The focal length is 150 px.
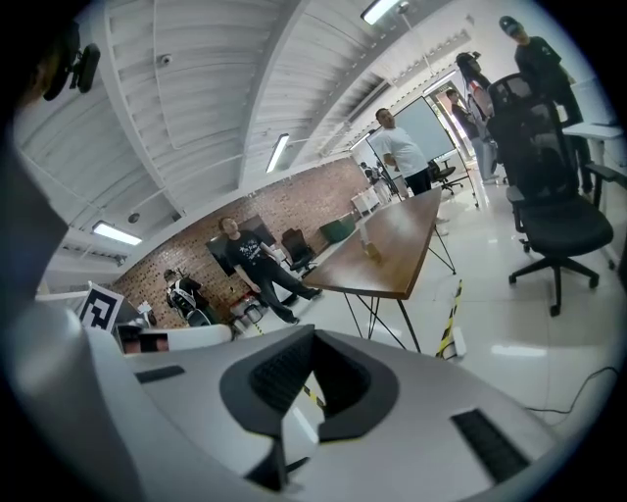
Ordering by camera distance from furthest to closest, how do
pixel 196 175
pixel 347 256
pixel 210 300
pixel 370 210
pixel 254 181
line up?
pixel 370 210
pixel 254 181
pixel 210 300
pixel 196 175
pixel 347 256

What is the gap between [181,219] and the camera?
2692mm

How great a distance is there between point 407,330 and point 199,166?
357.8 centimetres

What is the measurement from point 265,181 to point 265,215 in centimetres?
99.0

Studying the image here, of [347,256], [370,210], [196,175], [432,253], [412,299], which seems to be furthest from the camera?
[370,210]

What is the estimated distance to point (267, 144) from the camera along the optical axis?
9.270 feet

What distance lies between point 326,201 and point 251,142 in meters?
2.800

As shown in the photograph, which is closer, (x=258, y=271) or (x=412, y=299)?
(x=412, y=299)

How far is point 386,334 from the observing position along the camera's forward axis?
995mm

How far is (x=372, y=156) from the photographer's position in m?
4.721

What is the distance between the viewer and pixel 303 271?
3.306 meters

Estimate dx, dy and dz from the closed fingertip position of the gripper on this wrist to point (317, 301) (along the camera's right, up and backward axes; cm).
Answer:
(8.0, -72.7, -200.5)

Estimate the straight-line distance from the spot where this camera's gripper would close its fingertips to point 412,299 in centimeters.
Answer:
138.7

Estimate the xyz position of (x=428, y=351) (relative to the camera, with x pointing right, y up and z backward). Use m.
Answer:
(0.716, -0.637, -0.667)

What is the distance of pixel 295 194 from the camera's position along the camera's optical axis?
414.0cm

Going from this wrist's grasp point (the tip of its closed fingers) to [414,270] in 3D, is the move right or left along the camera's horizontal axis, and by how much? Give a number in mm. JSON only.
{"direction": "right", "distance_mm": 295}

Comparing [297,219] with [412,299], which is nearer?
[412,299]

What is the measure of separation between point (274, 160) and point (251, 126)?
103.4 cm

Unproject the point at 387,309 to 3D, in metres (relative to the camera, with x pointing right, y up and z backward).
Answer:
(0.683, -0.556, -1.220)

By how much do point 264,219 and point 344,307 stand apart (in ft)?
9.521

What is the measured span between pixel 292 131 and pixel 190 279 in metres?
3.851

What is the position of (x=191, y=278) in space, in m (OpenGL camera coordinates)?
(-2.620, -0.654, -2.643)

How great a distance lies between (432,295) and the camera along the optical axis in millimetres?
998

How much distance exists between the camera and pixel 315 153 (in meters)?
4.679

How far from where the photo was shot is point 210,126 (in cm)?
147.7

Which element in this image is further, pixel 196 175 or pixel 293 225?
pixel 293 225

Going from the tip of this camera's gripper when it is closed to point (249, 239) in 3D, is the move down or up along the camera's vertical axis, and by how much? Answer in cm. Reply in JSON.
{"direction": "up", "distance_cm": 17.0}
